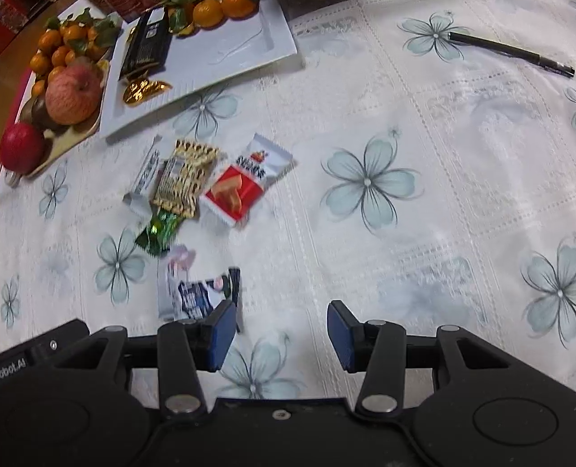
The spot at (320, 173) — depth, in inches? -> roughly 10.8 inches
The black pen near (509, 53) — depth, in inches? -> roughly 9.7 inches
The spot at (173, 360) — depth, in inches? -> roughly 2.8 inches
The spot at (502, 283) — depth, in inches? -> roughly 8.3 inches
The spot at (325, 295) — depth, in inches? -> roughly 9.8 inches
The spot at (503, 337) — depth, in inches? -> roughly 7.9 inches
